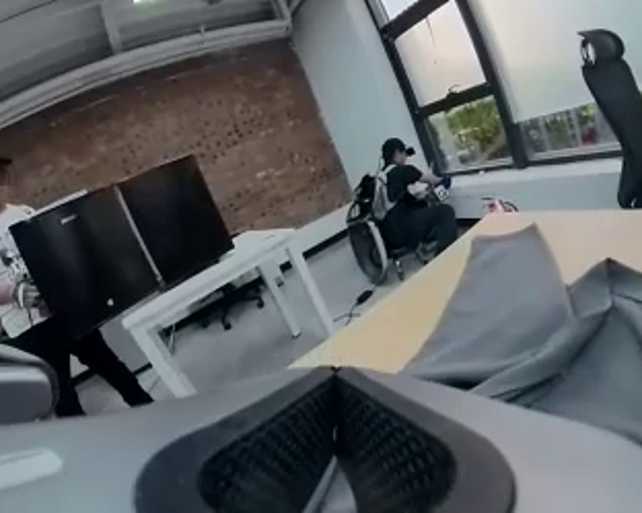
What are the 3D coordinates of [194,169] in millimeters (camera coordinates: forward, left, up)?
(1219, 534, 352)

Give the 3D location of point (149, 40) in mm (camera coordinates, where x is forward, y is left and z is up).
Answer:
(2401, 1728, 2056)

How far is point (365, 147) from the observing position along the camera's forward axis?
305.0cm

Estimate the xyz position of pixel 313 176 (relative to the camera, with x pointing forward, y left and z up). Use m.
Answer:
(3.421, 0.086, 0.907)

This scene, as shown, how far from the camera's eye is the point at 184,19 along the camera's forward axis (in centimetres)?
237.7

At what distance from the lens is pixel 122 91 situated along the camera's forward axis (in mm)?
2449

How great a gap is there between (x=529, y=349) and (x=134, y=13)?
3.251 m

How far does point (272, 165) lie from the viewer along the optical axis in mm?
3195

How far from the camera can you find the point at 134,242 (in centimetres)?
112.8

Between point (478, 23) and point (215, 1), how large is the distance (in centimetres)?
193.7

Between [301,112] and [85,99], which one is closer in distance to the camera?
[85,99]

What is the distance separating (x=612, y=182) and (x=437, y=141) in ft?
5.222

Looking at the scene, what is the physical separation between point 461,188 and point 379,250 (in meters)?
0.906

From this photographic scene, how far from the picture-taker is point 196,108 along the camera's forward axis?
2.774m

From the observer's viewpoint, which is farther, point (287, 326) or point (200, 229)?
point (287, 326)

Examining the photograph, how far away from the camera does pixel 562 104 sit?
1.545 metres

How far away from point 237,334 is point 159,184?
149.3 cm

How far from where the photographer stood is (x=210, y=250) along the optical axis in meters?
1.294

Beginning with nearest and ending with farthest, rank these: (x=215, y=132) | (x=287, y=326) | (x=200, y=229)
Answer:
(x=200, y=229) → (x=287, y=326) → (x=215, y=132)

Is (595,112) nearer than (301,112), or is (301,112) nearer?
(595,112)

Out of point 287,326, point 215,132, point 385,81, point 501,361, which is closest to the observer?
point 501,361

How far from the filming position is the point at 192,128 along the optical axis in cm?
278.8

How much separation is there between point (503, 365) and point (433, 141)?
279.0cm
